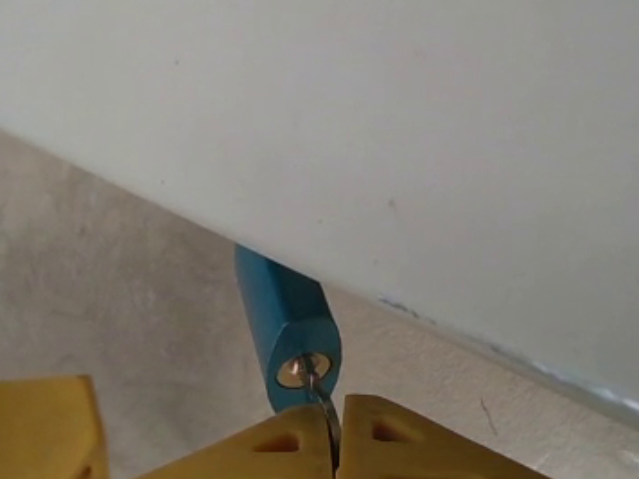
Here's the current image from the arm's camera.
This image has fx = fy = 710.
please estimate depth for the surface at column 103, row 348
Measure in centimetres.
28.1 centimetres
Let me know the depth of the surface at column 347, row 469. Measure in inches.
3.0 inches
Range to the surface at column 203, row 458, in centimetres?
7.8 centimetres
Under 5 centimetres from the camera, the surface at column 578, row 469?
no
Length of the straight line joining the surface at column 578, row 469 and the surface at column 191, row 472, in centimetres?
8.3 centimetres
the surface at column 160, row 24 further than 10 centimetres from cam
no
